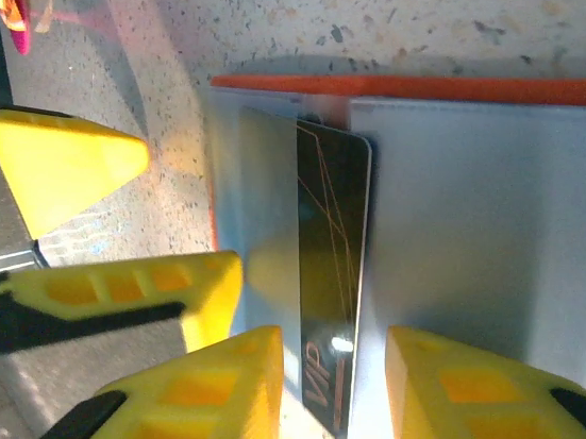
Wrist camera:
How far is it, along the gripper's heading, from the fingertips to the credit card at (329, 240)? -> 2.7 centimeters
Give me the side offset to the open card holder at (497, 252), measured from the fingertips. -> Right by 3.1 centimeters
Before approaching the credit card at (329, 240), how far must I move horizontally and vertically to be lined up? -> Left by 0.1 centimeters and up by 1.0 centimeters
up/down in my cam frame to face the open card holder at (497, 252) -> Up
